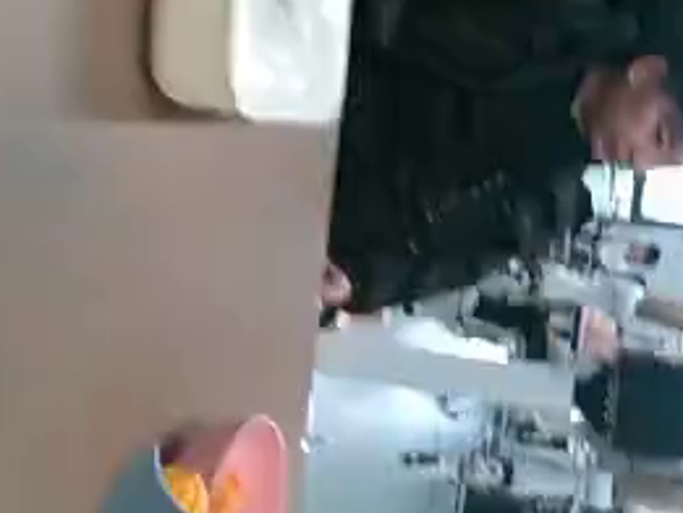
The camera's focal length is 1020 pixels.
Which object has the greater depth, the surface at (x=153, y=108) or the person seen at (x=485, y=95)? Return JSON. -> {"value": "person seen at (x=485, y=95)"}
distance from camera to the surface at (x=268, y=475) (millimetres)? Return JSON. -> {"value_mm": 769}
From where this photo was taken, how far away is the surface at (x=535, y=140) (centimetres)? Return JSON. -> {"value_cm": 162.4}
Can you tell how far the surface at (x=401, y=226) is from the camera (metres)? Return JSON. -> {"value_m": 1.564}
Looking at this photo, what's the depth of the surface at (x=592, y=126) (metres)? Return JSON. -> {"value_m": 1.646}
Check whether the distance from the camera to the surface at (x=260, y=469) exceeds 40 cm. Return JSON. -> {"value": true}
